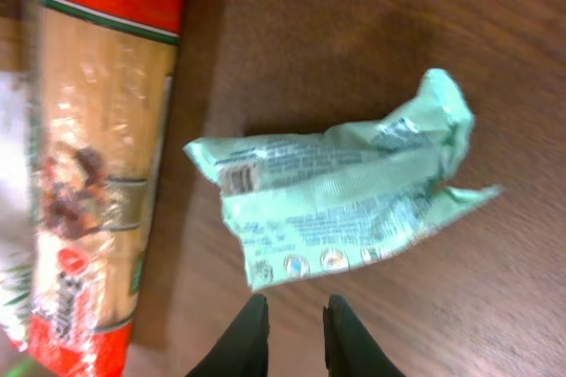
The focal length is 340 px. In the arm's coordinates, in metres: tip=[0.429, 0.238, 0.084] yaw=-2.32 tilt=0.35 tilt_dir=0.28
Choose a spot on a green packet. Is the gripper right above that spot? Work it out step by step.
Green packet: at (335, 197)
Spot straight below the gripper: (332, 239)
Offset right in the image ~ 0.002 m
Offset up in the image ~ 0.020 m
Image right, in the arm's axes = (cos(yaw), sin(yaw)) = (cos(-2.32), sin(-2.32)) = (-0.681, -0.732)
Image up, in the arm's axes = (-sin(yaw), cos(yaw)) = (0.732, -0.681)
Move = offset right * image right + offset up * image up = 0.002 * (-0.681, -0.732) + 0.020 * (0.732, -0.681) = (0.013, -0.015) m
Goal = tip + move = (0.429, 0.238) + (0.013, -0.015) = (0.442, 0.223) m
Length of the move = sqrt(0.013**2 + (-0.015)**2) = 0.01985 m
Lined up (within 0.02 m)? 0.01985 < 0.02, so yes
